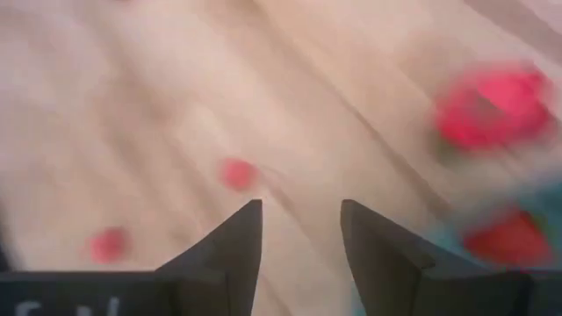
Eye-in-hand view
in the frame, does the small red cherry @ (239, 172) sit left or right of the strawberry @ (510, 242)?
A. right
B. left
B. left
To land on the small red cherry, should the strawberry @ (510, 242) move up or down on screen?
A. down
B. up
B. up
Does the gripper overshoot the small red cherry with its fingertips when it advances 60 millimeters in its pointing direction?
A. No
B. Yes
A. No
